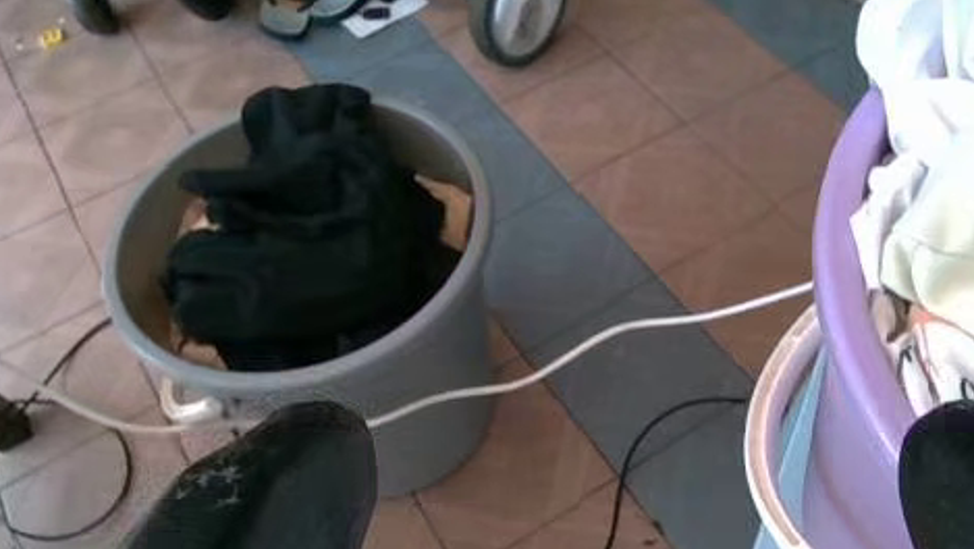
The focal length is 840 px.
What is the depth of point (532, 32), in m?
1.161
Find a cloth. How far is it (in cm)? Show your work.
Position in the image: (322, 252)
Opposite edges: (172, 312), (395, 163)
Span in pixels = √((395 - 172)² + (312 - 163)²) = 268 px
True span ≈ 20.9 cm
Depth = focal length × true span / span in pixels = 840 × 20.9 / 268 = 65.5 cm
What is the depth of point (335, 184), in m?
0.657
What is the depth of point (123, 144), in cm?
116.7
